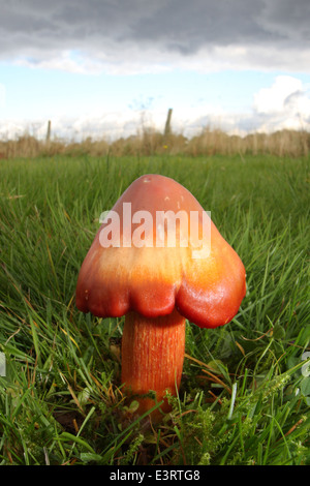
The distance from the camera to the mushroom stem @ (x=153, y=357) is 23.3 centimeters.
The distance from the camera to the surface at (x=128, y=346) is 23.5 centimeters.
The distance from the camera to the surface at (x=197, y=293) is 20.8 centimeters.
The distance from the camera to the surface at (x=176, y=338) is 23.3 centimeters.
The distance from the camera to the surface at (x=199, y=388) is 24.9 centimeters.
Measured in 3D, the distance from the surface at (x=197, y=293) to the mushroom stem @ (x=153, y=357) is 4.0 centimeters.
